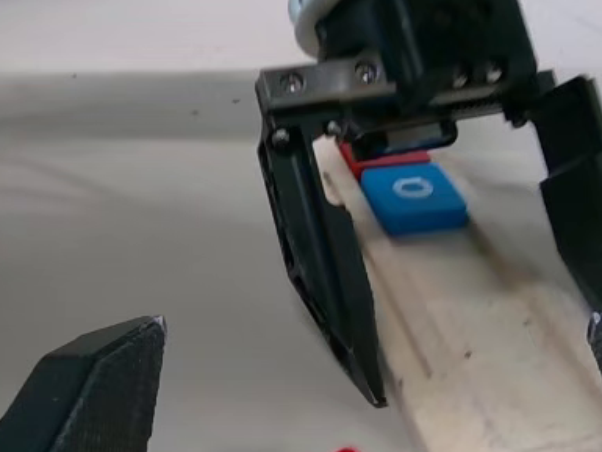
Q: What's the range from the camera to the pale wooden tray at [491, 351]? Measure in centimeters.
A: approx. 17.1 centimeters
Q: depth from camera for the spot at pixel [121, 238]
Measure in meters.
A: approx. 0.213 meters
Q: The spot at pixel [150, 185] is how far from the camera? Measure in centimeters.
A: approx. 23.9 centimeters
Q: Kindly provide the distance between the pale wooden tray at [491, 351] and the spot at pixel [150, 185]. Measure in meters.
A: approx. 0.140 meters
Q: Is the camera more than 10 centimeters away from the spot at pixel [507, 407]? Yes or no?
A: yes
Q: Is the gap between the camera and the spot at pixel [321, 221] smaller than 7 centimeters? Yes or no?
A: no
